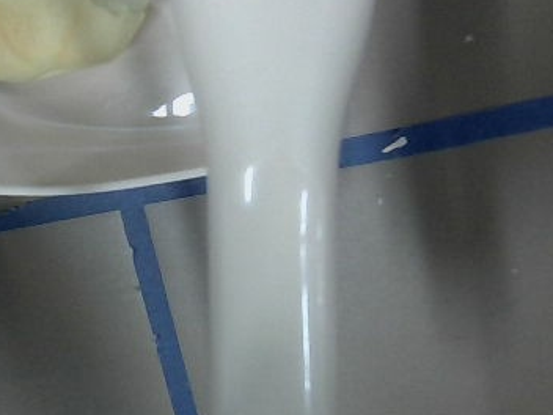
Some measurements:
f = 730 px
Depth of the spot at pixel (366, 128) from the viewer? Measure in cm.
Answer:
26.1
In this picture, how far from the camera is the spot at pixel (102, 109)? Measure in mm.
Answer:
265
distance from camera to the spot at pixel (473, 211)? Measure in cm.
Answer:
26.5
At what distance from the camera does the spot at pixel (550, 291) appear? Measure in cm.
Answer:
27.0
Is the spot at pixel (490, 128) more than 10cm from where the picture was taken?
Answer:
Yes.
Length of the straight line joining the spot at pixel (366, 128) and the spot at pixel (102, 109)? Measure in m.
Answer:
0.095
